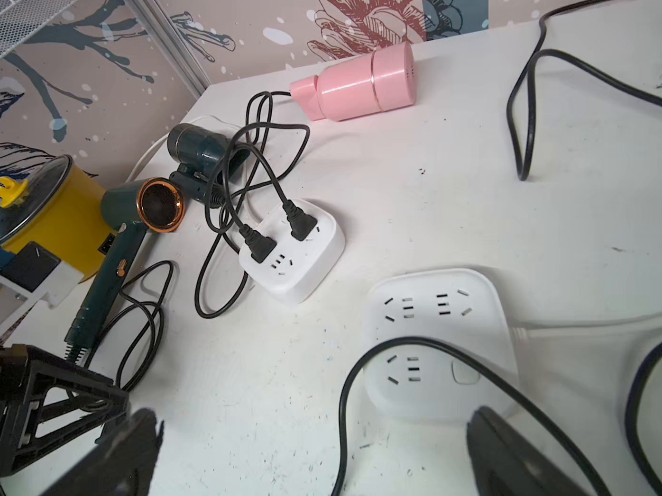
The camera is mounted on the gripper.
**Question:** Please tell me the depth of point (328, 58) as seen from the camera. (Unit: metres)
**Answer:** Around 0.601 metres.

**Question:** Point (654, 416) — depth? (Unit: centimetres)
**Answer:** Around 19.2 centimetres.

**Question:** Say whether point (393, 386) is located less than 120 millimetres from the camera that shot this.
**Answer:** No.

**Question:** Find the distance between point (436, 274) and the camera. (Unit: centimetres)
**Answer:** Around 25.2 centimetres.

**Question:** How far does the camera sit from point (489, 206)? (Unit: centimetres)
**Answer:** Around 30.0 centimetres.

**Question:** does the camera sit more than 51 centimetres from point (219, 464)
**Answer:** No.

